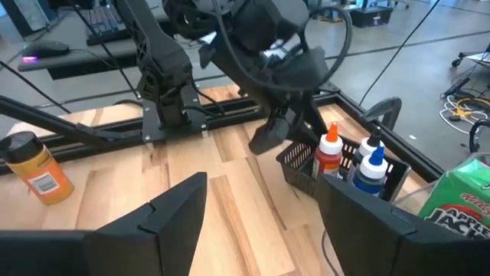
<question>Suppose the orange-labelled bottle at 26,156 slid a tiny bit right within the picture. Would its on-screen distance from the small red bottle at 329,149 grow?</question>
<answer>no</answer>
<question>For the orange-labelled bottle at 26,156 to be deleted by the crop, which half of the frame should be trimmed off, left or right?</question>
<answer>left</answer>
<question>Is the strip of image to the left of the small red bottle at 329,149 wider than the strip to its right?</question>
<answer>yes</answer>
